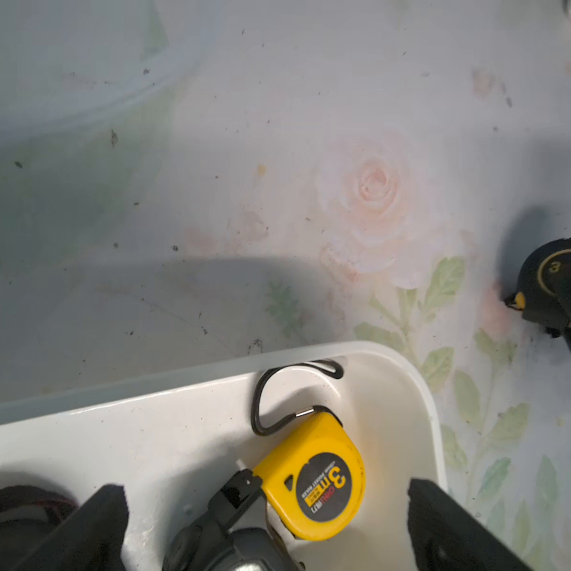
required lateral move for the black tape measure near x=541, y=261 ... Right
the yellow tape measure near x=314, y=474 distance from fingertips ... 97 mm
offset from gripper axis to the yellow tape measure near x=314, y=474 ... Right: 28 mm, down: 72 mm
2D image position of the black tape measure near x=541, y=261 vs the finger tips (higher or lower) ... Higher
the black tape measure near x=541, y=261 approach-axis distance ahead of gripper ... 163 mm
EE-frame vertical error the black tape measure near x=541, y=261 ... Up: 8 mm
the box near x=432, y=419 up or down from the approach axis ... Down
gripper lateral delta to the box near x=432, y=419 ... Right: 84 mm
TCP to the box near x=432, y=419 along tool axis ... 57 mm
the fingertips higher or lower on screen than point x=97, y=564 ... Higher
